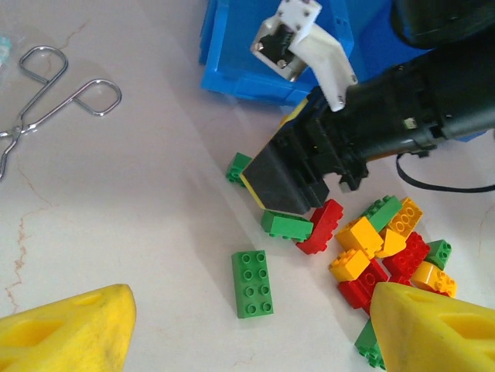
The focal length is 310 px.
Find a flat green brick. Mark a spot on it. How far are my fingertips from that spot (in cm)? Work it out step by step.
Where the fingertips would meet: at (252, 298), depth ≈ 9.4 cm
Flat green brick: at (253, 284), depth ≈ 30.2 cm
Forward = object depth − fingertip depth = 30.2 − 9.4 = 20.8 cm
Right of the fingertips ≈ 0.4 cm
Down from the fingertips ≈ 6.3 cm
Straight-line distance = √(forward² + right² + down²) = √(20.8² + 0.4² + 6.3²) = 21.7 cm
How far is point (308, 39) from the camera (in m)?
0.19
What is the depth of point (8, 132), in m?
0.29
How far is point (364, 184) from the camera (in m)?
0.43
